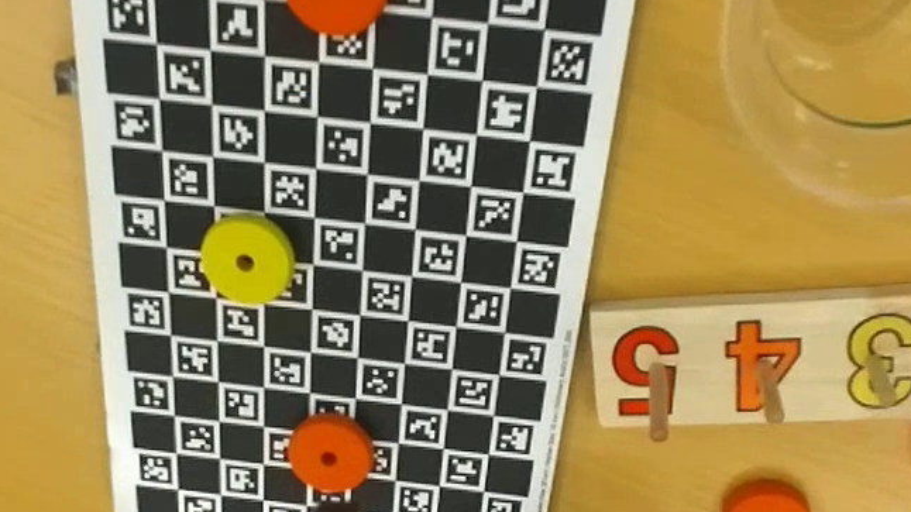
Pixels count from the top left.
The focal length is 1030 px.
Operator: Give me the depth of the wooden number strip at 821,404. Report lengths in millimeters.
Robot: 412
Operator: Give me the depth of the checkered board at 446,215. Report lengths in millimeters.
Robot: 399
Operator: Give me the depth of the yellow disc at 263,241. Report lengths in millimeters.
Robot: 401
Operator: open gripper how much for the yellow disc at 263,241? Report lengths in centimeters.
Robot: 3.8
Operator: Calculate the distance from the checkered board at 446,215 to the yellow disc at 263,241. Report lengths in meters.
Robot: 0.072
